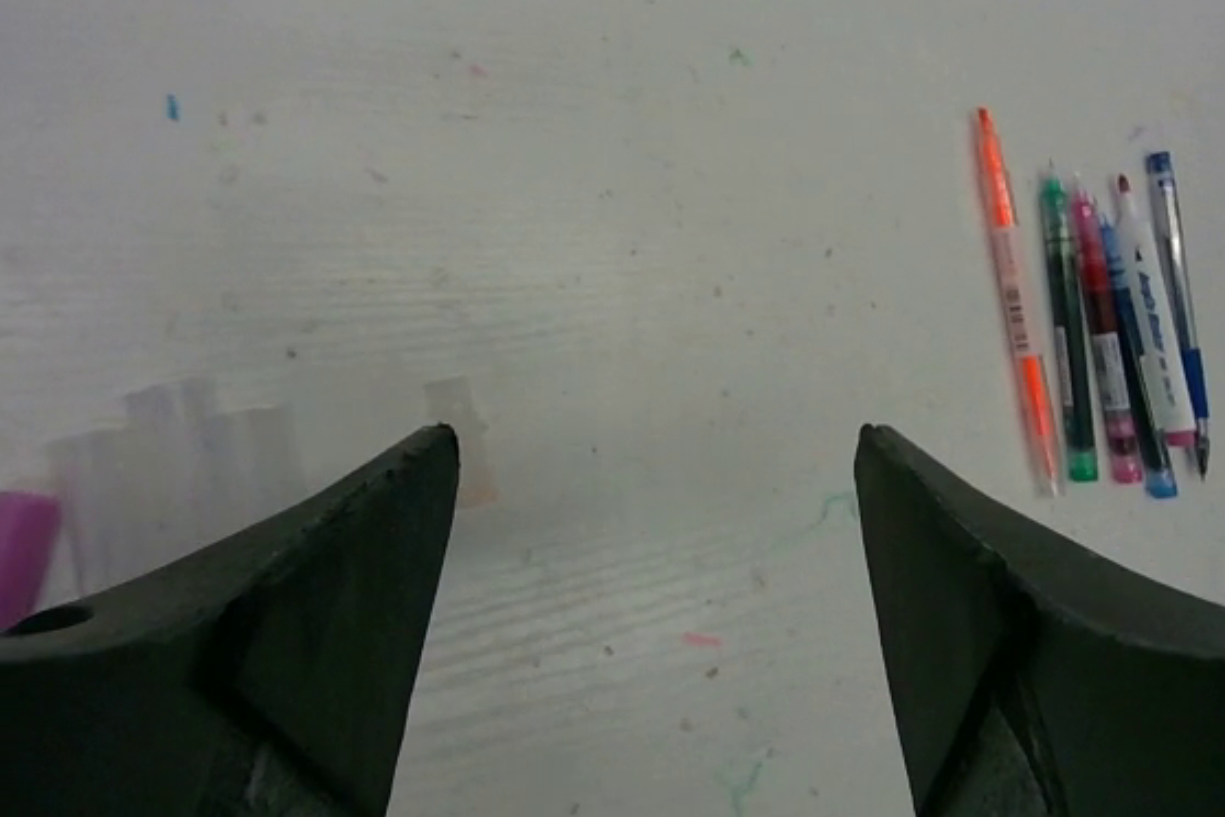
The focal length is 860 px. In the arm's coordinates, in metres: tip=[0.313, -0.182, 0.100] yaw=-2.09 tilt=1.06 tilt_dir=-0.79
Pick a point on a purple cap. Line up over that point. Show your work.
Purple cap: pixel (36, 541)
Where the gripper would land: (530, 440)
Error right in the image ≈ -0.105 m
Error up in the image ≈ -0.022 m
Image right, in the arm's axes = (cos(yaw), sin(yaw)) = (cos(-2.09), sin(-2.09)) = (-0.496, -0.868)
Image up, in the arm's axes = (-sin(yaw), cos(yaw)) = (0.868, -0.496)
Move = error right × image right + error up × image up = -0.105 × (-0.496, -0.868) + (-0.022) × (0.868, -0.496) = (0.033, 0.102) m
Goal = tip + move = (0.313, -0.182) + (0.033, 0.102) = (0.346, -0.080) m
Length of the move = √(0.033² + 0.102²) = 0.107 m
Lined up before moving (within 0.02 m)? 0.107 ≥ 0.02, so no
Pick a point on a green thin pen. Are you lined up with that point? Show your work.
Green thin pen: pixel (1070, 332)
Where the gripper would land: (530, 440)
Error right in the image ≈ 0.204 m
Error up in the image ≈ 0.040 m
Image right, in the arm's axes = (cos(yaw), sin(yaw)) = (cos(-2.09), sin(-2.09)) = (-0.496, -0.868)
Image up, in the arm's axes = (-sin(yaw), cos(yaw)) = (0.868, -0.496)
Move = error right × image right + error up × image up = 0.204 × (-0.496, -0.868) + 0.040 × (0.868, -0.496) = (-0.066, -0.197) m
Goal = tip + move = (0.313, -0.182) + (-0.066, -0.197) = (0.247, -0.379) m
Length of the move = √((-0.066)² + (-0.197)²) = 0.208 m
Lined up (within 0.02 m)? 0.208 ≥ 0.02, so no
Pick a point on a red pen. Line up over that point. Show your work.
Red pen: pixel (1094, 282)
Where the gripper would land: (530, 440)
Error right in the image ≈ 0.219 m
Error up in the image ≈ 0.061 m
Image right, in the arm's axes = (cos(yaw), sin(yaw)) = (cos(-2.09), sin(-2.09)) = (-0.496, -0.868)
Image up, in the arm's axes = (-sin(yaw), cos(yaw)) = (0.868, -0.496)
Move = error right × image right + error up × image up = 0.219 × (-0.496, -0.868) + 0.061 × (0.868, -0.496) = (-0.056, -0.220) m
Goal = tip + move = (0.313, -0.182) + (-0.056, -0.220) = (0.257, -0.402) m
Length of the move = √((-0.056)² + (-0.220)²) = 0.227 m
Lined up before moving (within 0.02 m)? 0.227 ≥ 0.02, so no
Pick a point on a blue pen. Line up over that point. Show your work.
Blue pen: pixel (1158, 163)
Where the gripper would land: (530, 440)
Error right in the image ≈ 0.268 m
Error up in the image ≈ 0.116 m
Image right, in the arm's axes = (cos(yaw), sin(yaw)) = (cos(-2.09), sin(-2.09)) = (-0.496, -0.868)
Image up, in the arm's axes = (-sin(yaw), cos(yaw)) = (0.868, -0.496)
Move = error right × image right + error up × image up = 0.268 × (-0.496, -0.868) + 0.116 × (0.868, -0.496) = (-0.032, -0.290) m
Goal = tip + move = (0.313, -0.182) + (-0.032, -0.290) = (0.281, -0.472) m
Length of the move = √((-0.032)² + (-0.290)²) = 0.292 m
Lined up before moving (within 0.02 m)? 0.292 ≥ 0.02, so no
